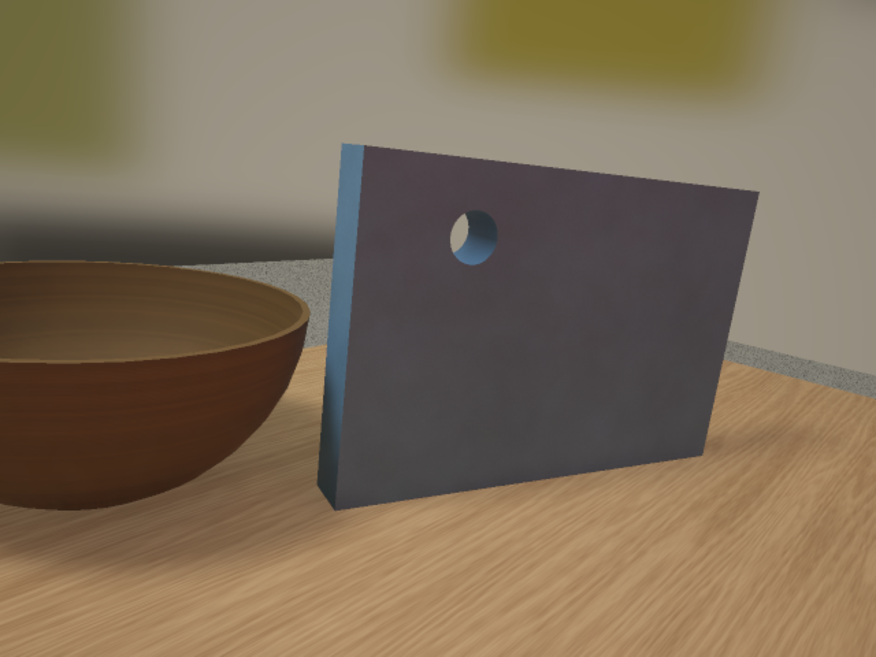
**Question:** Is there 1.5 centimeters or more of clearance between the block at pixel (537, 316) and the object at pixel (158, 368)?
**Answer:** no

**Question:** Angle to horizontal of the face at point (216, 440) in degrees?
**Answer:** 62

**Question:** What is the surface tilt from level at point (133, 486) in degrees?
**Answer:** 49

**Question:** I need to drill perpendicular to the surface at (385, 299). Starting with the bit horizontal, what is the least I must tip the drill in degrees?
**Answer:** 0

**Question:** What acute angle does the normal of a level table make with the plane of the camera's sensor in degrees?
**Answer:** 14

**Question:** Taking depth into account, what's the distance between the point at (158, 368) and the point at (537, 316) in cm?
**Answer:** 15.2

